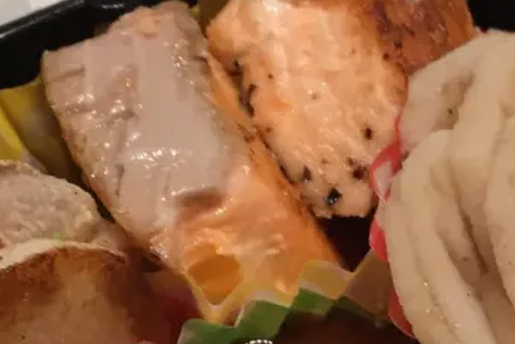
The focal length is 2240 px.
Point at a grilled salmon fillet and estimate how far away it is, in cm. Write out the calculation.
Pixel: (179, 158)
Edges: (87, 42), (283, 289)
Size in the image = sqrt((283 - 87)**2 + (289 - 42)**2) = 315 px
Physical size ~ 4.2 cm
Depth = focal length * physical size / size in the image = 2240 * 4.2 / 315 = 29.9 cm
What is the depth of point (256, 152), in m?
0.303
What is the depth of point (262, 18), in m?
0.311
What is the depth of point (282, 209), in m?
0.299
